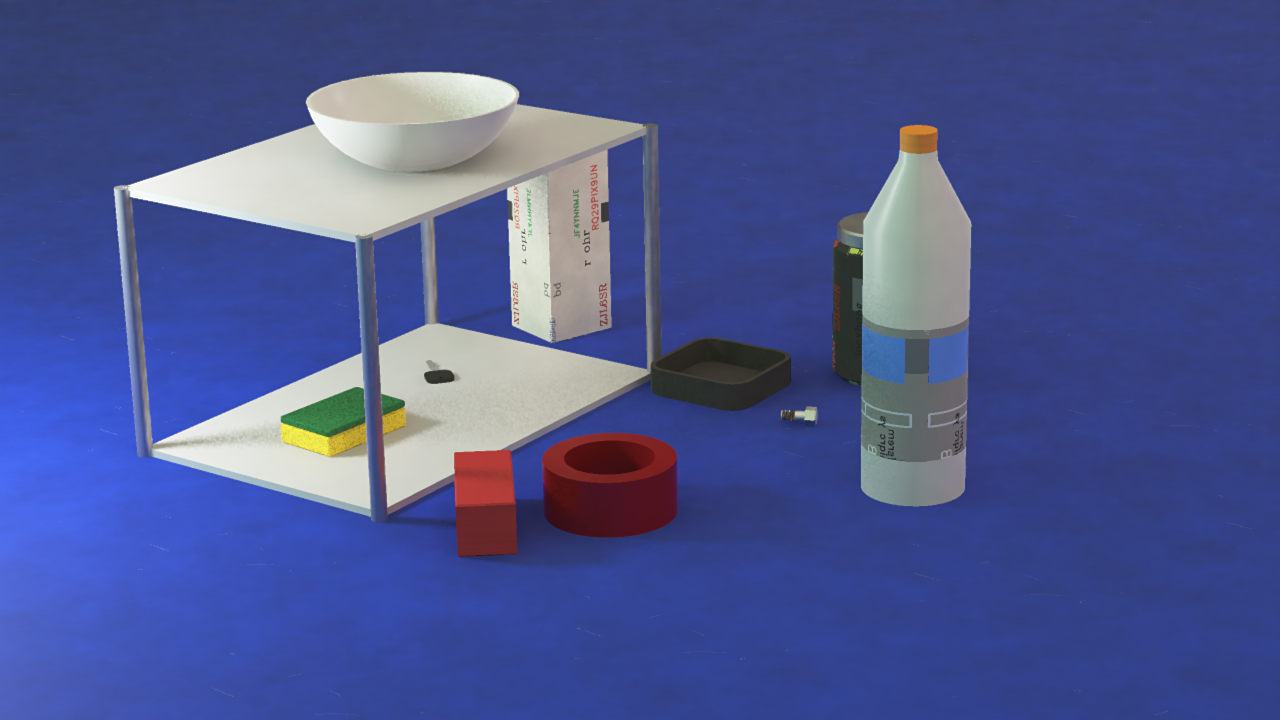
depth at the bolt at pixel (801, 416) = 2.4 metres.
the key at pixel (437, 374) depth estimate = 2.5 metres.
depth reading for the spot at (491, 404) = 2.5 metres.
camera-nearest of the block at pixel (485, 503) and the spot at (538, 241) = The block at pixel (485, 503).
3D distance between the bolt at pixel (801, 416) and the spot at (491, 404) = 0.3 metres.
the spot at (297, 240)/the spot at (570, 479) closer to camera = The spot at (570, 479).
